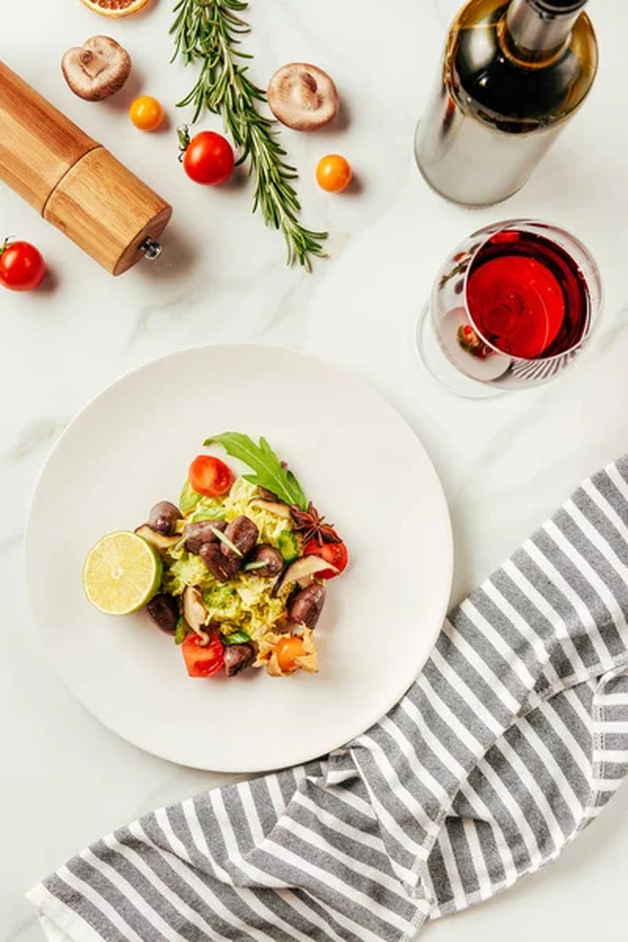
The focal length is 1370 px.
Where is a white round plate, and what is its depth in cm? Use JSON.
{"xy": [341, 487], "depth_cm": 86.0}
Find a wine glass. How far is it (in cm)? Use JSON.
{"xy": [509, 310], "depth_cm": 79.8}
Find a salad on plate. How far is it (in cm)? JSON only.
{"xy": [228, 564], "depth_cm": 81.3}
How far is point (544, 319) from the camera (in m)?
0.800
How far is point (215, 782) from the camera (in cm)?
86.4
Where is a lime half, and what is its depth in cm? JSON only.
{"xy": [121, 573], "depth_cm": 81.8}
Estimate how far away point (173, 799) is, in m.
0.866
